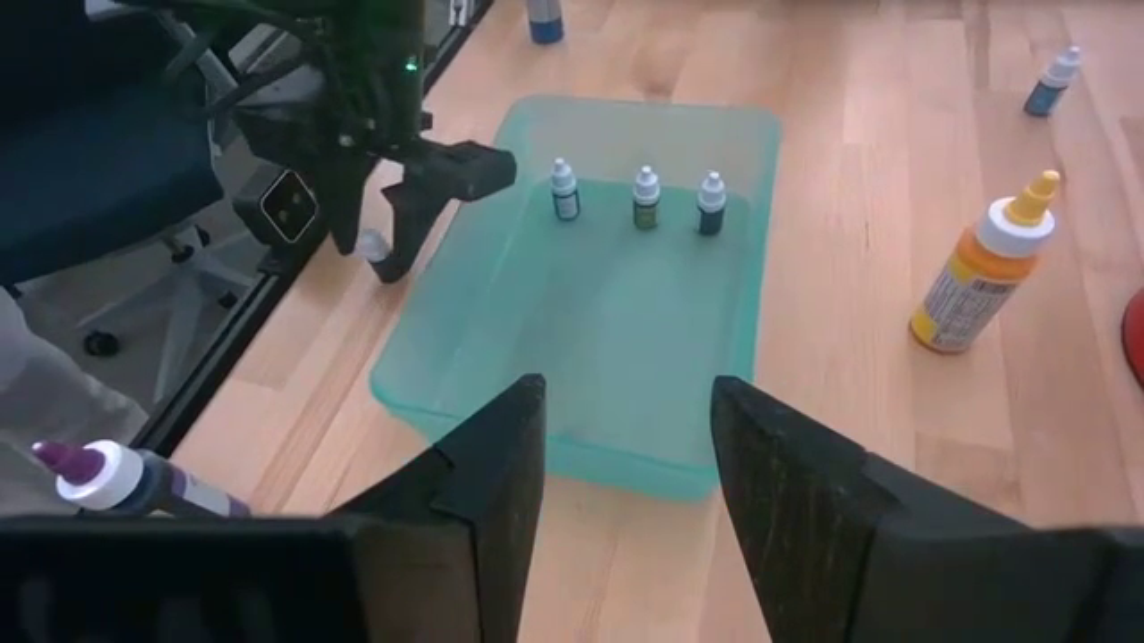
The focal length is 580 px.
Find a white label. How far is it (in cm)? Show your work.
Pixel: (962, 304)
Endpoints: (935, 285), (985, 322)
Size in pixels = √((985 - 935)² + (322 - 285)²) = 62 px
Real size ≈ 3.2 cm
Depth = focal length · real size / size in pixels = 580 · 3.2 / 62 = 29.9 cm
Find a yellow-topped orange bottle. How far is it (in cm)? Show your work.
Pixel: (991, 261)
Endpoints: (962, 235), (1019, 283)
Size in pixels = √((1019 - 962)² + (283 - 235)²) = 75 px
Real size ≈ 3.4 cm
Depth = focal length · real size / size in pixels = 580 · 3.4 / 75 = 26.3 cm
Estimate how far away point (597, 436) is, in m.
0.331
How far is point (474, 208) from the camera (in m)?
0.371
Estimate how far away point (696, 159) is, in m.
0.416
